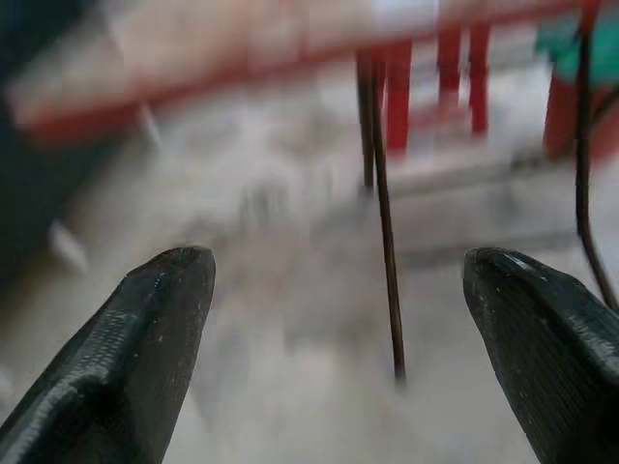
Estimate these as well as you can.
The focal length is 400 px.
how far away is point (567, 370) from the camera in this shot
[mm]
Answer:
From the lens, point (567, 370) is about 61 millimetres away.
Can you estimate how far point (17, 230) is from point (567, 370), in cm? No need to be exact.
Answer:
In the real scene, point (567, 370) and point (17, 230) are separated by 105 centimetres, point to point.
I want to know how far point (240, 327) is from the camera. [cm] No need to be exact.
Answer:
Point (240, 327) lies at roughly 91 centimetres from the camera.
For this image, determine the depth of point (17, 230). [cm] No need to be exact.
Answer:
In camera coordinates, point (17, 230) has a depth of 85 centimetres.
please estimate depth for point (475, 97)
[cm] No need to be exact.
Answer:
The distance from the camera to point (475, 97) is 92 centimetres.
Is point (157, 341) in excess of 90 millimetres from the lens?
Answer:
no
